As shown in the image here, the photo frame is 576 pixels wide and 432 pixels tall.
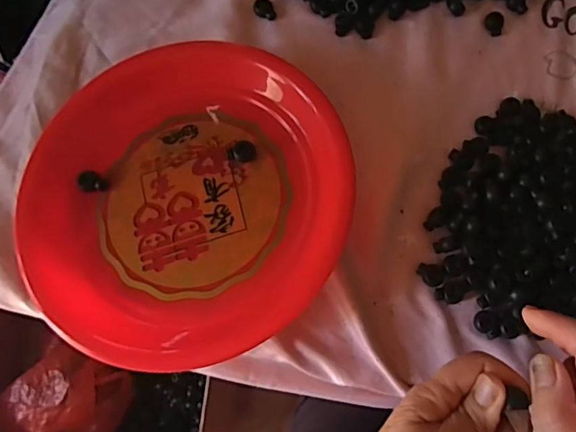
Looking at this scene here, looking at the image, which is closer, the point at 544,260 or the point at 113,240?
the point at 544,260

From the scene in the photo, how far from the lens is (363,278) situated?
397mm

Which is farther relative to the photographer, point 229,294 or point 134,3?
point 134,3

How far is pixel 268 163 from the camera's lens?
1.316 feet

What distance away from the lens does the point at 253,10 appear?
458mm

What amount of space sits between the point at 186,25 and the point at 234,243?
0.23 meters

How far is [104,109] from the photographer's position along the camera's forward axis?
16.39 inches

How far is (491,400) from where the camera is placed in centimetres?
26.0

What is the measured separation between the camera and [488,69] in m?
0.42

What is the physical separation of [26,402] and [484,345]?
2.202 feet

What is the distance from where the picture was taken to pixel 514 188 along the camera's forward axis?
375 millimetres

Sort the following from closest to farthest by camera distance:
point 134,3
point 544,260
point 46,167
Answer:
point 544,260 < point 46,167 < point 134,3

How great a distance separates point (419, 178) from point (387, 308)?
11.5cm

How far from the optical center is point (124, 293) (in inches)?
15.57

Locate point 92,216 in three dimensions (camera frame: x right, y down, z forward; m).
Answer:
(-0.156, -0.001, 0.416)

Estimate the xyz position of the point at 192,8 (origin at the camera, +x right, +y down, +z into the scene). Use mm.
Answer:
(-91, -201, 468)

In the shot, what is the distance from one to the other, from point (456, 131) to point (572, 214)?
119 millimetres

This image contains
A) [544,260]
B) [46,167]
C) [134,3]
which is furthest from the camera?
[134,3]

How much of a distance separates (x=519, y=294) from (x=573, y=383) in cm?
12.7

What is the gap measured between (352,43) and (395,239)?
0.624 feet

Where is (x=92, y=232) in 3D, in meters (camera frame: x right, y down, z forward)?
(-0.155, 0.012, 0.413)

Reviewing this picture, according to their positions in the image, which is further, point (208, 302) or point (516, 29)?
point (516, 29)

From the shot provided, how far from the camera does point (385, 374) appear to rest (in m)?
0.37
